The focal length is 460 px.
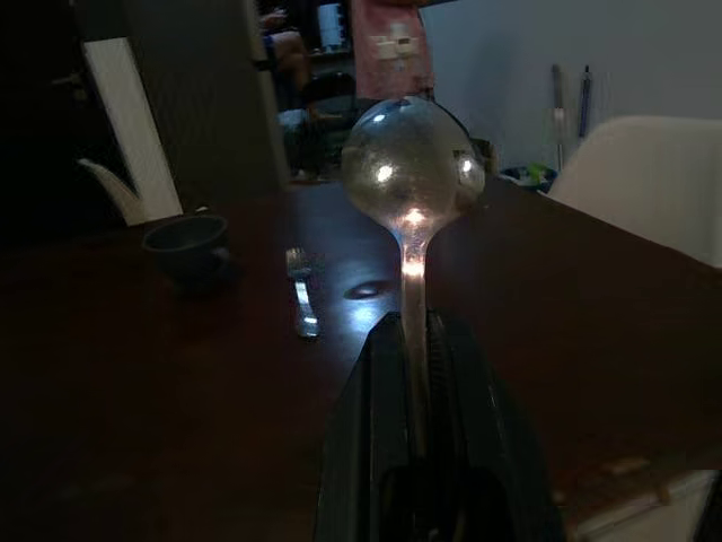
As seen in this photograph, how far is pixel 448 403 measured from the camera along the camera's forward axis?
0.08m

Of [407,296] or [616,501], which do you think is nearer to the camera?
[407,296]

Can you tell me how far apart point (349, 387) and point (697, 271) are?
18.21 inches

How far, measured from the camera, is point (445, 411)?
0.250 ft

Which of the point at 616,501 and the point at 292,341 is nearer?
the point at 616,501

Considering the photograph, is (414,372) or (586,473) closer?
(414,372)

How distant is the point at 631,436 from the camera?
287mm

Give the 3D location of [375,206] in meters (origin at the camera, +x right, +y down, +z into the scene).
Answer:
(0.004, -0.016, 0.125)

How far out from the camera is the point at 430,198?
12.0 centimetres

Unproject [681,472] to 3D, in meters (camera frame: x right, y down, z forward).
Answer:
(0.194, 0.125, 0.277)

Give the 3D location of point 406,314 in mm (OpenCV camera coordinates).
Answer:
(10, 10, 97)

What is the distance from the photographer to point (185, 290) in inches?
20.26

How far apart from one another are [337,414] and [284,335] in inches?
13.61

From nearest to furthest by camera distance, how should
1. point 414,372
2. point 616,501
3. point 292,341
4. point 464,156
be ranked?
point 414,372 < point 464,156 < point 616,501 < point 292,341

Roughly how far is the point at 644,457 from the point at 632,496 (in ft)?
0.08

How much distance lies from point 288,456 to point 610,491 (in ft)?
0.64

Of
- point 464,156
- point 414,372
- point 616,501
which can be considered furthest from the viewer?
point 616,501

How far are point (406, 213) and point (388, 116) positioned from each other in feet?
0.09

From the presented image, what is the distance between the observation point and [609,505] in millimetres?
268

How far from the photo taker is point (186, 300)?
493mm

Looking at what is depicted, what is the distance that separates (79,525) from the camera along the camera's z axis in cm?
26.8

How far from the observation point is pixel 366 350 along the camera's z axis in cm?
9.0
